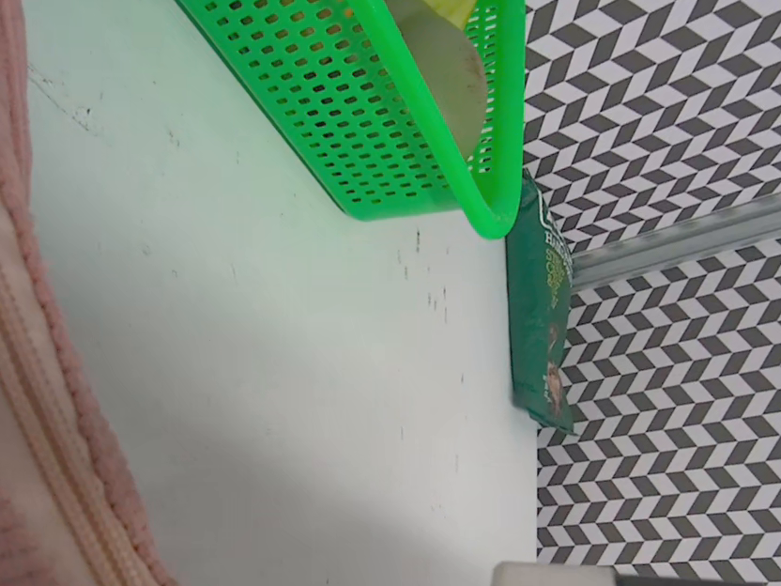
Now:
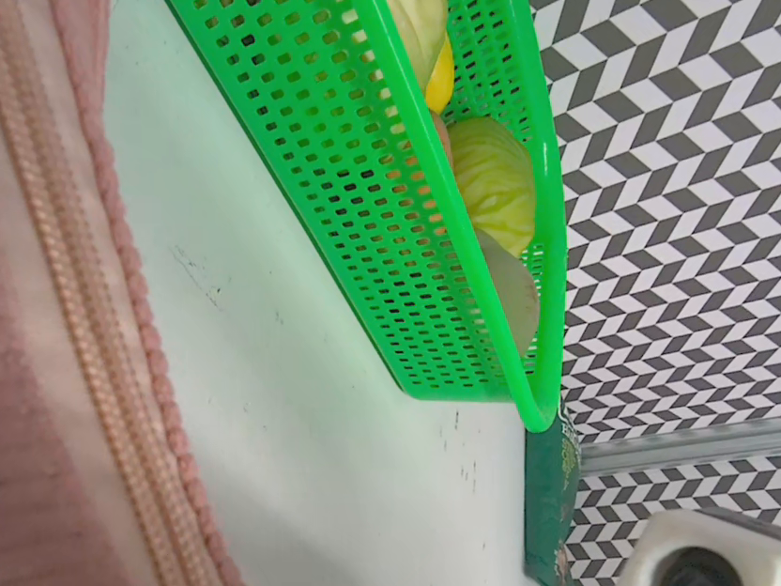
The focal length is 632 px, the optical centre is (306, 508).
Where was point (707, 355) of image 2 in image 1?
[705, 124]
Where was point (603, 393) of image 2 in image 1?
[591, 189]
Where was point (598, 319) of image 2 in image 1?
[578, 98]
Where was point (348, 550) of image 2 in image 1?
[297, 400]
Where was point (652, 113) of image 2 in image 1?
out of view
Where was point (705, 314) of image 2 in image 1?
[701, 71]
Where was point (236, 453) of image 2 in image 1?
[139, 307]
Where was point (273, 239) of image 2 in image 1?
[152, 41]
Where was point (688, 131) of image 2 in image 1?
out of view
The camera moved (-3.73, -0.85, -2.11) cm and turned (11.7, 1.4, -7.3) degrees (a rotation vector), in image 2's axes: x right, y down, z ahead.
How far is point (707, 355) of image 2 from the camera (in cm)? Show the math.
Match in image 1: (705, 124)
Lens distortion: small, but non-square pixels can throw off triangulation
Depth ≈ 75.5 cm
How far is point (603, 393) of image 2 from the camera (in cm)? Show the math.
Match in image 1: (591, 189)
Lens distortion: small, but non-square pixels can throw off triangulation
Depth ≈ 84.4 cm
